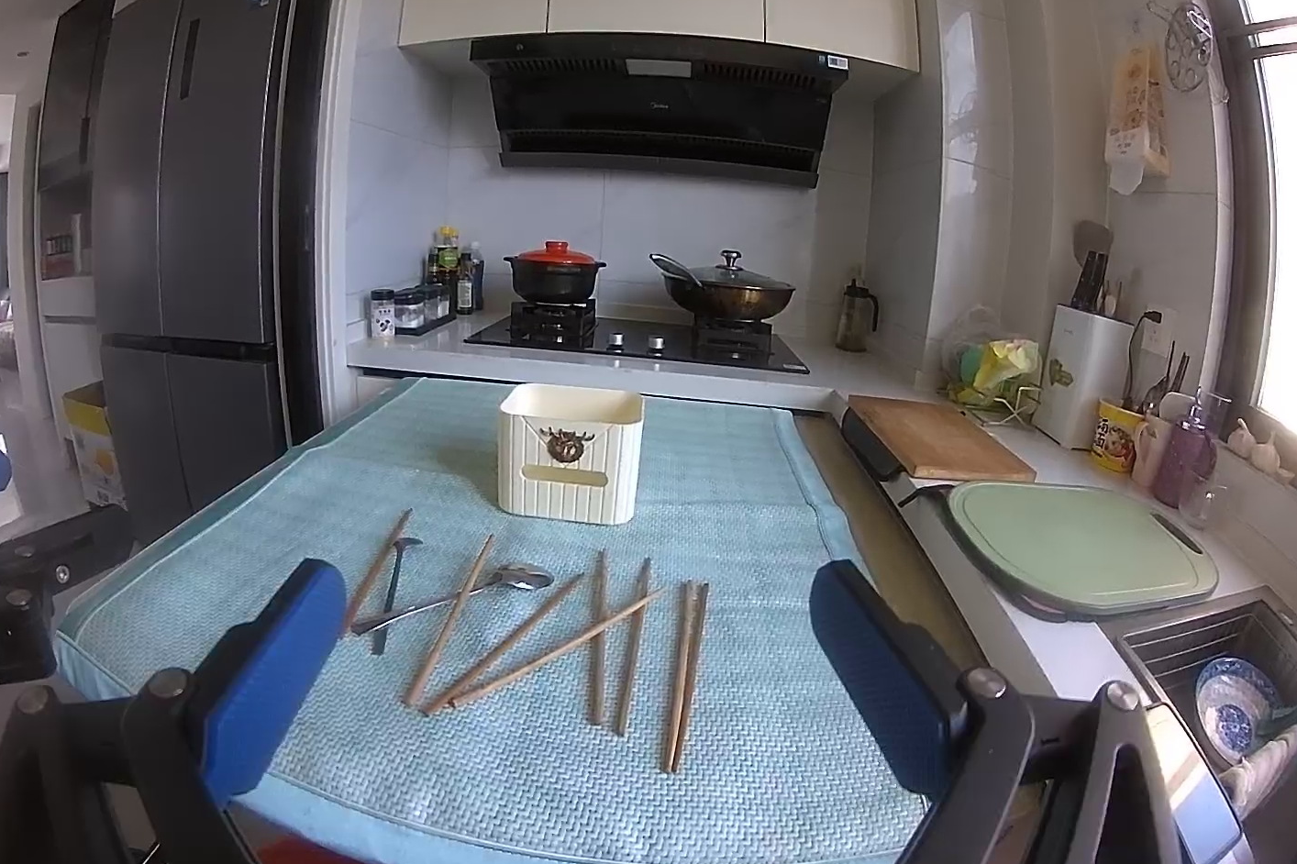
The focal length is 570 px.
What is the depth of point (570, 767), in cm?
31.7
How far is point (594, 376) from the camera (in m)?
1.104
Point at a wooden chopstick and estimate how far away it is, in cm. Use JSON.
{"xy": [434, 657], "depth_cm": 40.2}
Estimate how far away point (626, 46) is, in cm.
110.5
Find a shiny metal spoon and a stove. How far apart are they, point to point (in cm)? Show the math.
Shiny metal spoon: pixel (530, 578), depth ≈ 53.1 cm
Stove: pixel (536, 326), depth ≈ 135.4 cm
Gap across the image ≈ 35.0 cm
Depth gap = 135.4 − 53.1 = 82.3 cm
Straight-line distance = √(gap across the image² + depth gap²) = √(35.0² + 82.3²) = 89.4 cm
